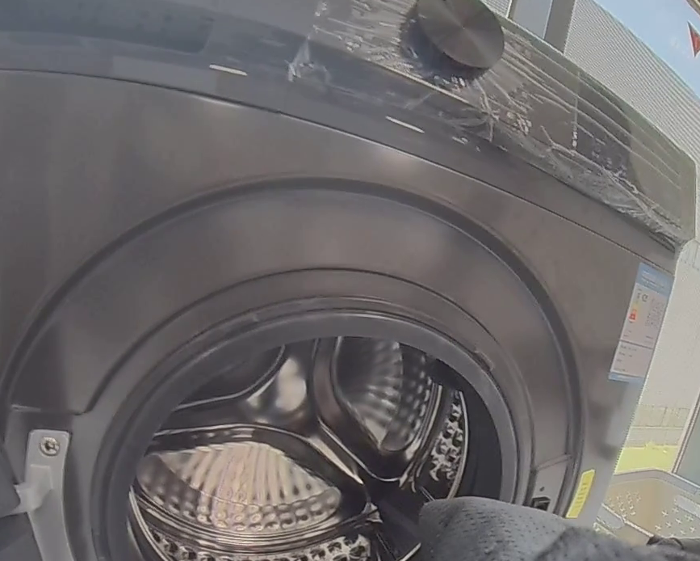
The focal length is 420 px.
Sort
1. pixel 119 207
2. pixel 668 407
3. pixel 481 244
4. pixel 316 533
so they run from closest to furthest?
pixel 119 207 < pixel 481 244 < pixel 316 533 < pixel 668 407

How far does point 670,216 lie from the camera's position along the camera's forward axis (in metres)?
0.31

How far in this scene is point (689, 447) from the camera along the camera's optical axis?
54.85 inches

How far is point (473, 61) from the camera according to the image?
229 millimetres

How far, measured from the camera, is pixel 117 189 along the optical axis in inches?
8.03

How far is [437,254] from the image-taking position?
26.4 cm

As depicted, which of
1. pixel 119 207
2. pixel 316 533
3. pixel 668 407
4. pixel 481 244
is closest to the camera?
pixel 119 207

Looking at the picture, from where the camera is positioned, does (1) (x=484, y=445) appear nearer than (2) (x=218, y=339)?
No

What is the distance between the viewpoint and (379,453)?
59.3cm

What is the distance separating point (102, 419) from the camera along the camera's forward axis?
0.706ft

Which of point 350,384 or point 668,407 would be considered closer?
point 350,384

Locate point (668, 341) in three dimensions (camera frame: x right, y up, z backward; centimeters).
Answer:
(120.8, -18.2, -129.6)

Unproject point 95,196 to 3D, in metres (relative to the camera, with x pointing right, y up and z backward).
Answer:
(-0.125, 0.045, -0.201)

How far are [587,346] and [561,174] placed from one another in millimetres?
140

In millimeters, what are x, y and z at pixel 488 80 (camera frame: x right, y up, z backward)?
(79, 128, -247)

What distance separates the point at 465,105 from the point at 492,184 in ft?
0.17

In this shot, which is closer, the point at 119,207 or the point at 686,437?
the point at 119,207

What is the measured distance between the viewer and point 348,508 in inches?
22.52

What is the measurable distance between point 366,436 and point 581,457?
0.33 m

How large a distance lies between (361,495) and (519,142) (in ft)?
1.74

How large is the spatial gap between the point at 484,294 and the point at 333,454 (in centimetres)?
38.7

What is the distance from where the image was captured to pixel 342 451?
0.56 m

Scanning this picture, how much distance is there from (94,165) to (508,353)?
0.28 meters
